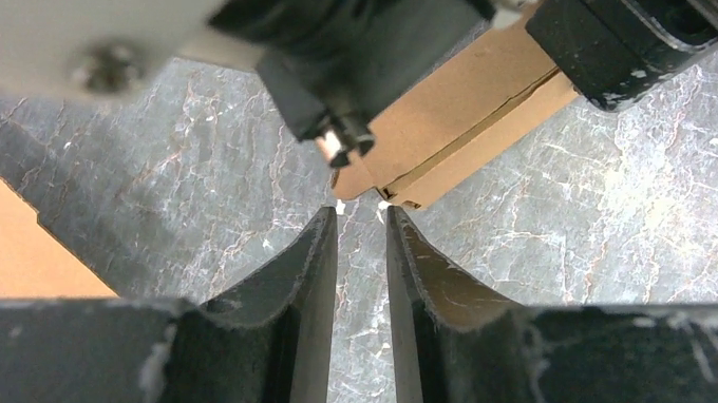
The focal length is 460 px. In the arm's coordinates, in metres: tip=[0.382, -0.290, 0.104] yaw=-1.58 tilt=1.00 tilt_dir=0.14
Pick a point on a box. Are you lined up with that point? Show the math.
Box: at (488, 96)
Spot straight below the gripper: (401, 213)
Offset right in the picture: about 0.043 m
Offset up in the picture: about 0.037 m
Picture right, in the arm's axes = (cos(yaw), sin(yaw)) = (cos(-1.58), sin(-1.58)) = (-0.009, -1.000)
Picture up, in the arm's axes = (-sin(yaw), cos(yaw)) = (1.000, -0.009)
Move = offset right * picture right + offset up * picture up = 0.043 * (-0.009, -1.000) + 0.037 * (1.000, -0.009) = (0.037, -0.043) m
Goal = tip + move = (0.382, -0.290) + (0.037, -0.043) = (0.419, -0.333) m
Distance to move = sqrt(0.037^2 + (-0.043)^2) = 0.057 m
Lined up (within 0.02 m)? 0.057 >= 0.02, so no
